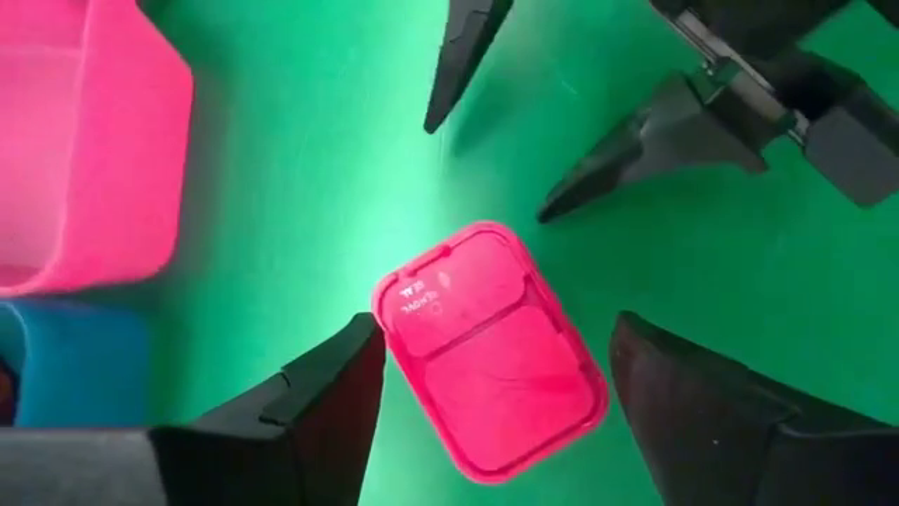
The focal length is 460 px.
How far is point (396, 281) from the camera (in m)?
0.13
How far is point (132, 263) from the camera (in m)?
0.18
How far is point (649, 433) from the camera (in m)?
0.09
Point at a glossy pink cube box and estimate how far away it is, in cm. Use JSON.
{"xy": [497, 366], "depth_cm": 12.5}
